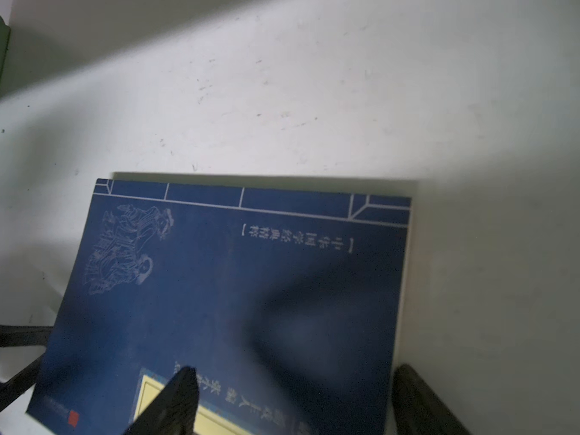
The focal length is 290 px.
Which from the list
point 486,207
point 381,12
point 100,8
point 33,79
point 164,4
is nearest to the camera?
point 486,207

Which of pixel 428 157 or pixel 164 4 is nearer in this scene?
pixel 428 157

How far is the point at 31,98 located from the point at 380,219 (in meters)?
0.333

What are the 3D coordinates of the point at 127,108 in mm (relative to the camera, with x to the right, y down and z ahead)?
(-105, -66, 188)

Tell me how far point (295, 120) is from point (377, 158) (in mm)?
40

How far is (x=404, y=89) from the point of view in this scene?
0.107m

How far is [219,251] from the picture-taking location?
0.126 meters

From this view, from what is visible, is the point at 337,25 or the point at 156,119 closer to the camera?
the point at 337,25

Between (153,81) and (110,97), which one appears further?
(110,97)

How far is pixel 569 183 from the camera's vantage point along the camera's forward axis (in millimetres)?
82

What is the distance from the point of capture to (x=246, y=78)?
14.3 centimetres

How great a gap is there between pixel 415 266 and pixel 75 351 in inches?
7.04

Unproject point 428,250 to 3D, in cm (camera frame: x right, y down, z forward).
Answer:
(4.7, 1.0, 9.7)

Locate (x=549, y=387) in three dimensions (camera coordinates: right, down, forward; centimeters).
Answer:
(7.2, 4.4, 7.9)

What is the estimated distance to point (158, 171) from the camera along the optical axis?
0.540 feet

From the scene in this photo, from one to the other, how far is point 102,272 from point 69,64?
18.4cm

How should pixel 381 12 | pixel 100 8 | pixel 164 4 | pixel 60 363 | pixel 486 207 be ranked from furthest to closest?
pixel 100 8
pixel 164 4
pixel 60 363
pixel 381 12
pixel 486 207

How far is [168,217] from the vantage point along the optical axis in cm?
14.3

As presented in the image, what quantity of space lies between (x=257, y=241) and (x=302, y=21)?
0.096 meters

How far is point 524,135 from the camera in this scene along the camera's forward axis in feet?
0.290

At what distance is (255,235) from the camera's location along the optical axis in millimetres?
119

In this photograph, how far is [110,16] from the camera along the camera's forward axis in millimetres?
217
